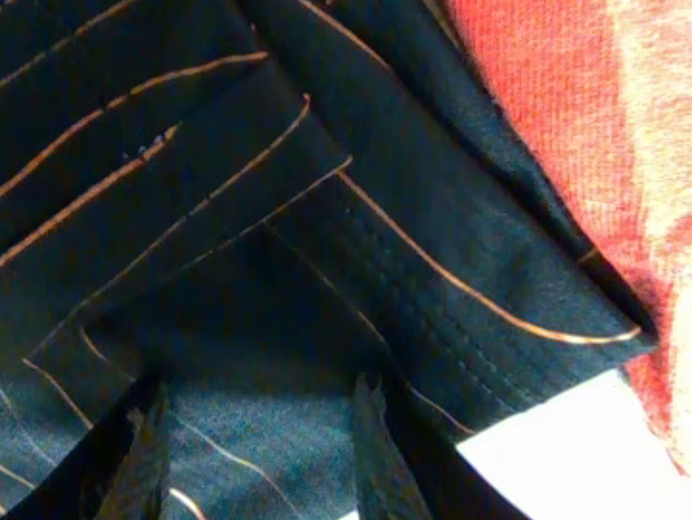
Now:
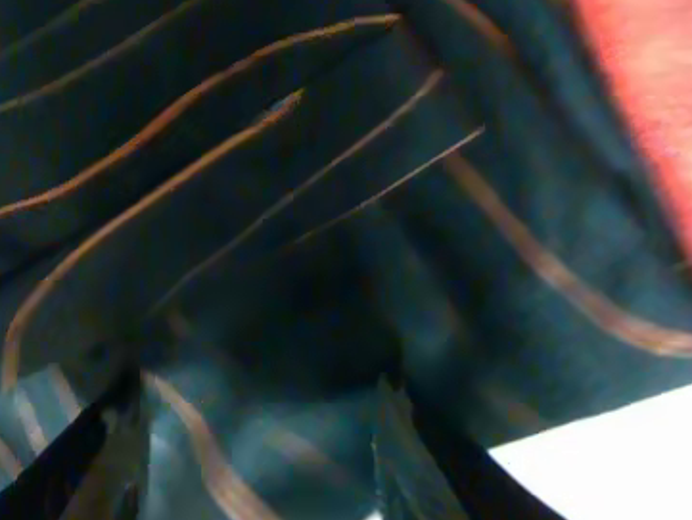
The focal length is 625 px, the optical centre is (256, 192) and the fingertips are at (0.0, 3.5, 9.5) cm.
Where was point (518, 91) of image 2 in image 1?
[401, 103]
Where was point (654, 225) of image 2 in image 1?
[547, 219]
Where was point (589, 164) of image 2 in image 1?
[477, 167]
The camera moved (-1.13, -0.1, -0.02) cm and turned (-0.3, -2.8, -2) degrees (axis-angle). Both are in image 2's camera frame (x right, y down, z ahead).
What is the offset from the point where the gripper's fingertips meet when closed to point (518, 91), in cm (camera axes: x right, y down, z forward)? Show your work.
Match in image 1: (401, 103)
Lens distortion: small
With the camera's turn undone = (401, 103) rotated by (0.3, 2.8, 2) degrees = (437, 104)
Disparity in x = 437 - 518 = -81 px
Pixels from centre = 437 - 256 = 181 px
Depth = (focal length * move right - pixels from centre * move ahead) / disparity = (625 * (-1.13) - 181 * (-0.02)) / (-81) = (-706.25 - (-3.62)) / (-81) = -702.63 / (-81) = 8.7 cm
Right of the camera = (x - centre x) * depth / focal length = (518 - 256) * 8.7 / 625 = 3.6 cm
Down from the camera = (y - centre y) * depth / focal length = (91 - 192) * 8.7 / 625 = -1.4 cm
From the fingertips = (right, down, depth) - fingertips = (3.6, -1.4, 8.7) - (0.0, 3.5, 9.5) = (3.6, -4.9, -0.8) cm
Between the fingers? no
